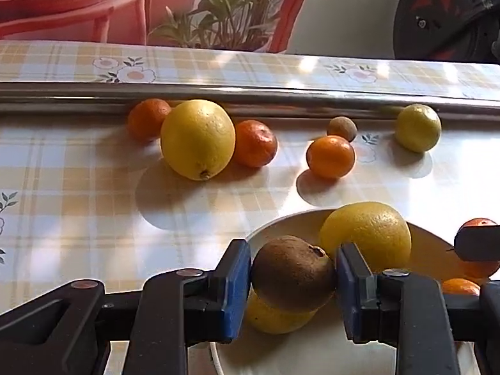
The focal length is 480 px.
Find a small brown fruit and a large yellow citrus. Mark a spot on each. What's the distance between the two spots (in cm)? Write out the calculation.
Small brown fruit: at (339, 125), depth ≈ 42.6 cm
Large yellow citrus: at (197, 131), depth ≈ 32.4 cm
Offset across the image ≈ 10.8 cm
Depth offset = 42.6 - 32.4 = 10.2 cm
Distance = √(offset across the image² + depth offset²) = √(10.8² + 10.2²) = 14.9 cm
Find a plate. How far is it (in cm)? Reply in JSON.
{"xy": [318, 353], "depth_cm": 25.3}
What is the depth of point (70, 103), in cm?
36.0
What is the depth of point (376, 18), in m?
1.70
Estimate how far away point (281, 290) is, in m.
0.13
